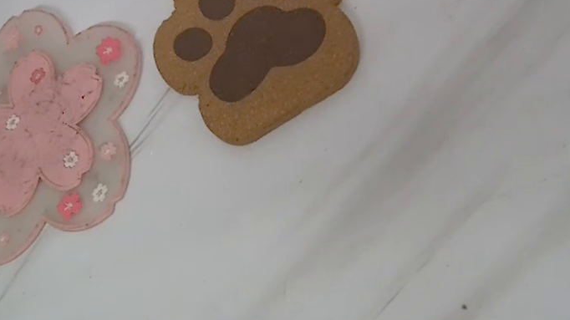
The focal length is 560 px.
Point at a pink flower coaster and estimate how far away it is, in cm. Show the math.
Pixel: (34, 151)
Edge pixels: (22, 253), (49, 13)
Span in the image = √((49 − 22)² + (253 − 13)²) = 242 px
Physical span ≈ 14.6 cm
Depth = focal length × physical span / span in the image = 560 × 14.6 / 242 = 33.8 cm
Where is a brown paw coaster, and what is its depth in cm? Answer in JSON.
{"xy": [257, 43], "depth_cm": 30.2}
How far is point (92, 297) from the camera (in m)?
0.297
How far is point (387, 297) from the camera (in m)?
0.244
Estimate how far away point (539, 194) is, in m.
0.234
